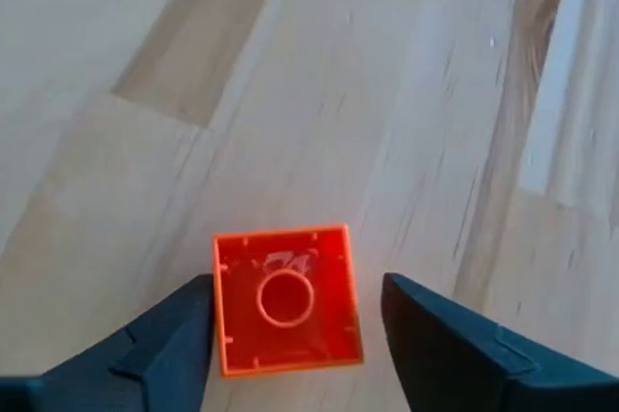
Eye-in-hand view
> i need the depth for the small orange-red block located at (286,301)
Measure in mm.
96 millimeters
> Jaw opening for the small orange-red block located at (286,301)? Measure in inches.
1.2 inches
